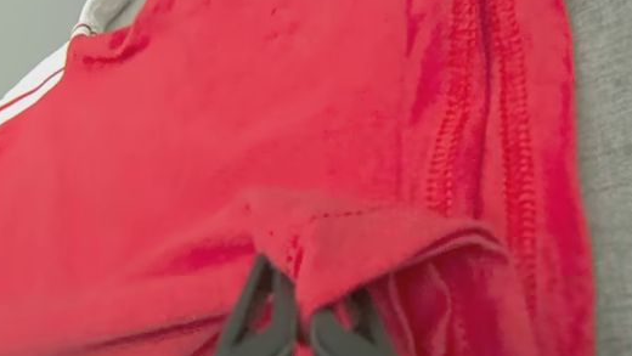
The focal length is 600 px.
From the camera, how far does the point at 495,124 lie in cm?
14.9

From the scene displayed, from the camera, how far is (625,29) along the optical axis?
0.466ft

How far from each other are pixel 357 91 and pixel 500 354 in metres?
0.092

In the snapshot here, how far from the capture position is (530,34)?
0.154 m

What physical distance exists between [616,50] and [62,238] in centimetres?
24.5

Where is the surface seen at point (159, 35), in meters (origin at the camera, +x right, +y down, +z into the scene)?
(-0.076, -0.069, 0.293)

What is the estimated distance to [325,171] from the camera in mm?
179

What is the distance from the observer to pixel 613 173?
130 mm

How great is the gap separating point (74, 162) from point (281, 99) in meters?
0.147

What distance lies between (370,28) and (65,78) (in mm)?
237

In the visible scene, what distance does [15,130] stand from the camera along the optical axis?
38.7cm

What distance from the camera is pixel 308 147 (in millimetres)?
188

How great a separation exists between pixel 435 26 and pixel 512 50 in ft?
0.072

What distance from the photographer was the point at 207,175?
0.723 feet

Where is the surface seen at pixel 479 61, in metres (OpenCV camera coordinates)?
(0.042, -0.030, 0.158)

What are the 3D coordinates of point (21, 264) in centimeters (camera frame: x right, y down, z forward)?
(-15.5, 4.6, 30.6)

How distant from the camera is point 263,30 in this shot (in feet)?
0.767

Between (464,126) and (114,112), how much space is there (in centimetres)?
19.9
